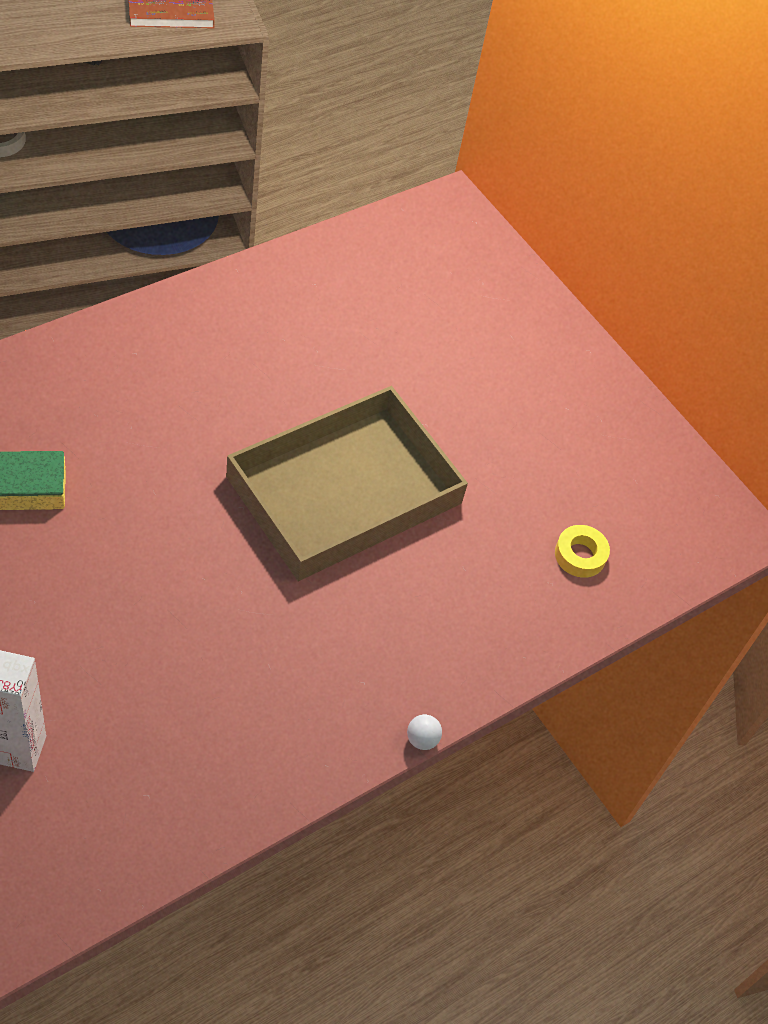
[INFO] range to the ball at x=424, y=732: 1.49 meters
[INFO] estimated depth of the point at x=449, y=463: 1.68 meters
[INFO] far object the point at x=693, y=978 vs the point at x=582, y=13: the point at x=693, y=978
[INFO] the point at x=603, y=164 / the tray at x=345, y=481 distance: 0.50 meters
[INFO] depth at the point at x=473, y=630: 1.61 meters
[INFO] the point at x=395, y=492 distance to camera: 1.70 meters
